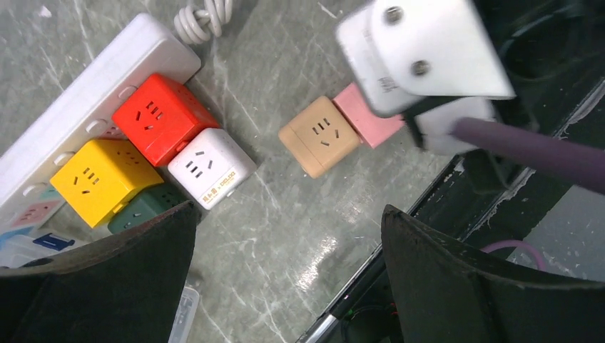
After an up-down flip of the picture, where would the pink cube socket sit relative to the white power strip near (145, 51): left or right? Right
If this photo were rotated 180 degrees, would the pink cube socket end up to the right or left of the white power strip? Left
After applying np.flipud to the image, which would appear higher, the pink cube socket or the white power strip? The pink cube socket
